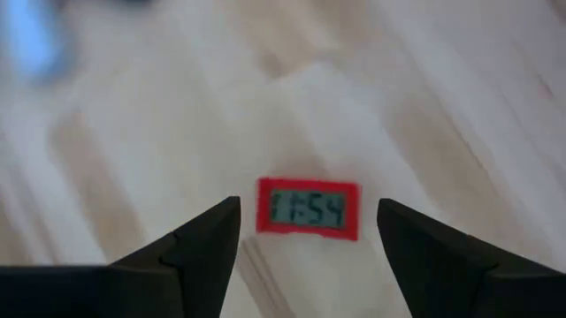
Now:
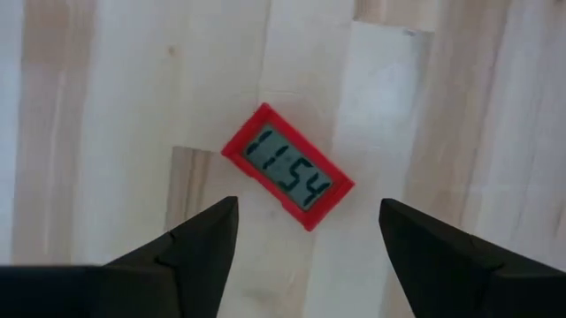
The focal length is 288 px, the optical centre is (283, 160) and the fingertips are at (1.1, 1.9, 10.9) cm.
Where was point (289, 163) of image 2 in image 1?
[305, 204]
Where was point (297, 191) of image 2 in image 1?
[326, 218]
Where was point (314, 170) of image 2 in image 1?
[325, 196]
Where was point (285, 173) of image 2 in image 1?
[308, 213]
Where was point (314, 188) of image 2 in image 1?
[336, 207]
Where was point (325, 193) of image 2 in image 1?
[347, 207]
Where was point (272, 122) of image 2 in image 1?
[274, 186]
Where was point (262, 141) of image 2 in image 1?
[277, 204]
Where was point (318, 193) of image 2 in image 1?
[342, 209]
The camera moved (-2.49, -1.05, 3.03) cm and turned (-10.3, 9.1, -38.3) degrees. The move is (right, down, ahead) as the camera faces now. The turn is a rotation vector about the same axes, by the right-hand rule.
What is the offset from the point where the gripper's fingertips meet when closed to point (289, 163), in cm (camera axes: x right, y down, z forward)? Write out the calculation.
Match in image 1: (305, 204)
Lens distortion: small
Corrected for the turn = (305, 204) rotated by (10.3, -9.1, 38.3) degrees = (247, 145)
Disparity in x = 247 - 289 = -42 px
Pixels from centre = 247 - 283 = -36 px
Depth = (focal length * move right - pixels from centre * move ahead) / disparity = (288 * (-2.49) - (-36) * 3.03) / (-42) = (-717.12 - (-109.08)) / (-42) = -608.04 / (-42) = 14.5 cm
Right of the camera = (x - centre x) * depth / focal length = (289 - 283) * 14.5 / 288 = 0.3 cm
Down from the camera = (y - centre y) * depth / focal length = (163 - 160) * 14.5 / 288 = 0.2 cm
Offset = (right, down, depth) - fingertips = (0.3, 0.2, 14.5) - (1.1, 1.9, 10.9) = (-0.8, -1.7, 3.6) cm
Is that point where the fingertips would close? no
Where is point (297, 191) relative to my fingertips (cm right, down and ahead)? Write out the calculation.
Match in image 1: (326, 218)
Lens distortion: small
Corrected for the turn = (326, 218) rotated by (10.3, -9.1, 38.3) degrees = (255, 168)
Disparity in x = 255 - 297 = -42 px
Pixels from centre = 255 - 283 = -28 px
Depth = (focal length * move right - pixels from centre * move ahead) / disparity = (288 * (-2.49) - (-28) * 3.03) / (-42) = (-717.12 - (-84.84)) / (-42) = -632.28 / (-42) = 15.1 cm
Right of the camera = (x - centre x) * depth / focal length = (297 - 283) * 15.1 / 288 = 0.7 cm
Down from the camera = (y - centre y) * depth / focal length = (191 - 160) * 15.1 / 288 = 1.6 cm
Offset = (right, down, depth) - fingertips = (0.7, 1.6, 15.1) - (1.1, 1.9, 10.9) = (-0.4, -0.3, 4.2) cm
Is that point where the fingertips would close? no
